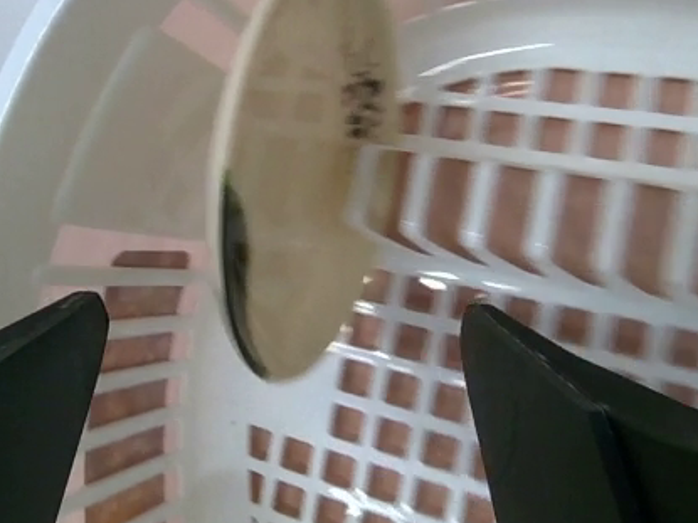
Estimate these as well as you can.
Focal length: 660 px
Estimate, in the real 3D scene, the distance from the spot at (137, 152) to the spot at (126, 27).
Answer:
4.8 centimeters
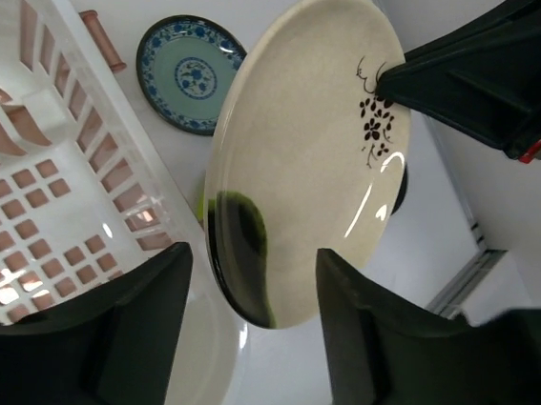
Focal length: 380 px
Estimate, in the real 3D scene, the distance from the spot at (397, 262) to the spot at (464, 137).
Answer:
28.0 centimeters
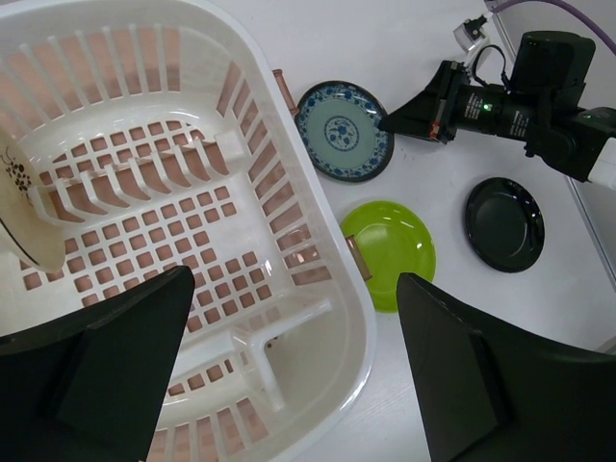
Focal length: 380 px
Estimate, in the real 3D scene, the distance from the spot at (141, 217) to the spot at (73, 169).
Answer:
9.0 centimeters
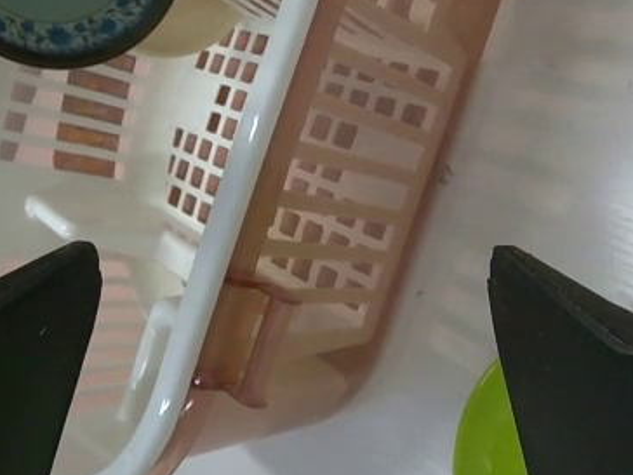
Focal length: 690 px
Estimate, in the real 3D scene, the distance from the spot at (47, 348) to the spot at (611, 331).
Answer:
9.4 centimeters
